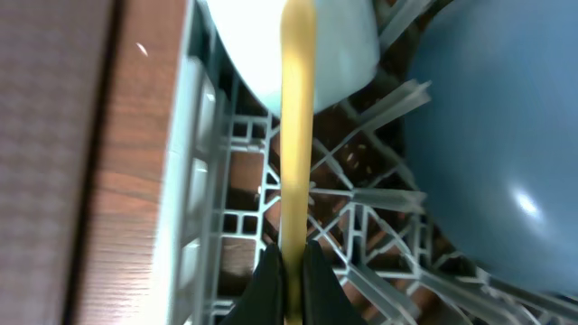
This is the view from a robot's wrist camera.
Operator: Give me the range from the camera to pixel (155, 265).
Robot: 0.12 m.
Operator: closer to camera: pixel (418, 138) or pixel (431, 296)?
Robot: Pixel (418, 138).
Operator: Guess how far pixel (115, 178) is from the lens.
Robot: 0.21 m.
Operator: How far from the camera would you say pixel (275, 175) is?
Robot: 0.21 m.
Operator: Can you estimate how far pixel (418, 138) is from pixel (91, 305)?
Robot: 0.24 m.
Operator: Need depth of pixel (30, 154) from the camera.
Robot: 0.21 m.
